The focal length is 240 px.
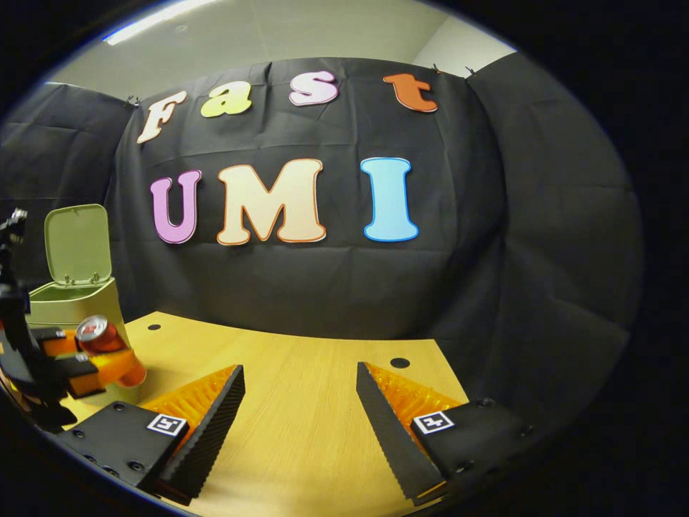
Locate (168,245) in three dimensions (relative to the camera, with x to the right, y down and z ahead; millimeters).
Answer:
(-668, -79, 726)

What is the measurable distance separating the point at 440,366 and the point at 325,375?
312 millimetres

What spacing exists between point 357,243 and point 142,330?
0.860m

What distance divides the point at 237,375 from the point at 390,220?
632mm

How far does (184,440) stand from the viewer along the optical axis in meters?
0.044

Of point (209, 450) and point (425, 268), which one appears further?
point (425, 268)

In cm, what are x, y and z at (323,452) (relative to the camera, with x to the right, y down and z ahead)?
(-1.2, 34.7, 25.3)

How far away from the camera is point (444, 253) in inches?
26.63

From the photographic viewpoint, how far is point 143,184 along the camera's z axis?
692mm

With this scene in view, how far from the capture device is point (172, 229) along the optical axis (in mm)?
709

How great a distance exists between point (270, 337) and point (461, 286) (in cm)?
65.4

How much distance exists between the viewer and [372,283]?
0.701 metres

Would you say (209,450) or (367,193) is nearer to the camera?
(209,450)

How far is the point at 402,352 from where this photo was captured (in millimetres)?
641

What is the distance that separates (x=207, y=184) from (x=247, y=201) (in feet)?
0.622

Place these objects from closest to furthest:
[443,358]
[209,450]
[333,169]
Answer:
[209,450] → [443,358] → [333,169]

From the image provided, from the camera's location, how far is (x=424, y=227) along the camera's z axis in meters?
0.675

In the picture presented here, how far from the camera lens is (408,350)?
64.8 centimetres

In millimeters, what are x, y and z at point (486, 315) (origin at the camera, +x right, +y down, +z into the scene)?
(509, 202, 697)

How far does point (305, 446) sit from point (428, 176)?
814 mm

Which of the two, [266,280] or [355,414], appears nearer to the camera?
[355,414]

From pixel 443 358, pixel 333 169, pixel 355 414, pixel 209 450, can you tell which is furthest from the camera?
pixel 333 169

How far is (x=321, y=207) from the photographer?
0.688 m
